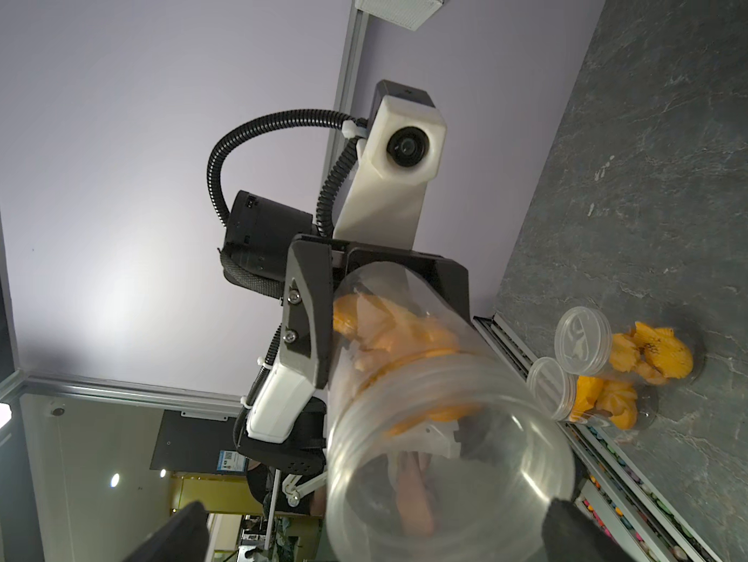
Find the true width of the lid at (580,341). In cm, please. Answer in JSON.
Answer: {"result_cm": 5.6}
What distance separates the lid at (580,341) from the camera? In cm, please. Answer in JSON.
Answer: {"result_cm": 35.9}
